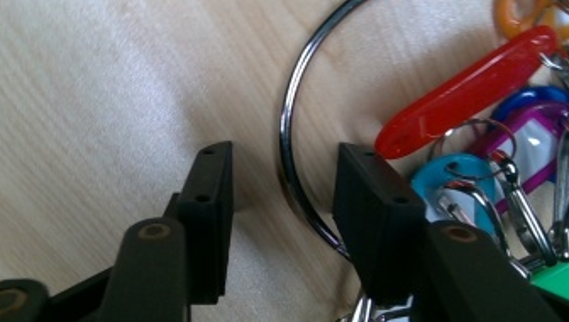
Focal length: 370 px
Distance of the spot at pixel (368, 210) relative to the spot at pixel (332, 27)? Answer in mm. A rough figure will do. 48 mm
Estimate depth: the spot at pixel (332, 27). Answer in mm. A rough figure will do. 95 mm
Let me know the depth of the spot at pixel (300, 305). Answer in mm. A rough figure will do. 126 mm
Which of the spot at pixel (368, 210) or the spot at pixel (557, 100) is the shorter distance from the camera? The spot at pixel (368, 210)
